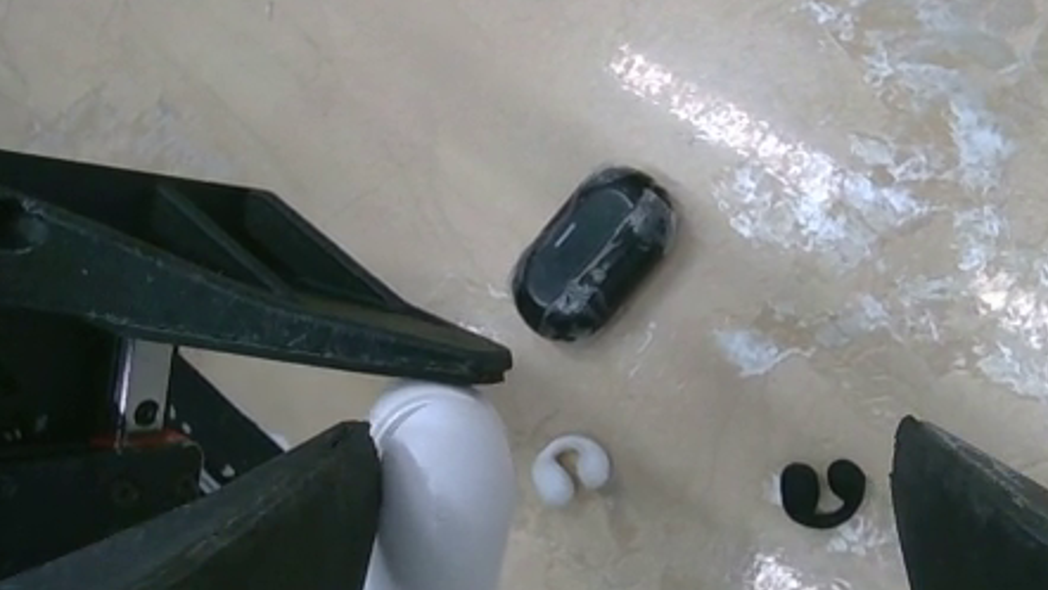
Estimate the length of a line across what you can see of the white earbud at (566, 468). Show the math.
Real size ≈ 2.7 cm
Edge pixels: (533, 485), (603, 450)
Apparent size = √((603 − 533)² + (485 − 450)²) = 78 px
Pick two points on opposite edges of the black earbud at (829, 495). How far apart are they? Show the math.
Real size ≈ 2.6 cm
Edge pixels: (781, 495), (864, 495)
Apparent size = 864 − 781 = 83 px
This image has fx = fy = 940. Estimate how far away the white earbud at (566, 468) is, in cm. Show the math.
Depth = focal length × real size ÷ apparent size = 940 × 2.7 ÷ 78 = 32.5 cm
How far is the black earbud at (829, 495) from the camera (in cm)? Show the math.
Depth = focal length × real size ÷ apparent size = 940 × 2.6 ÷ 83 = 29.4 cm
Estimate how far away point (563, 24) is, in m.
0.356
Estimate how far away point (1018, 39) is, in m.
0.301
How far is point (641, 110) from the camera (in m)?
0.342
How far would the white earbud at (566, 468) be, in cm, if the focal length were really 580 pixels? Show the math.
Depth = focal length × real size ÷ apparent size = 580 × 2.7 ÷ 78 = 20.1 cm
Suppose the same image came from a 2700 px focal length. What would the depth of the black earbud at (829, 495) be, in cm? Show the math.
Depth = focal length × real size ÷ apparent size = 2700 × 2.6 ÷ 83 = 84.6 cm
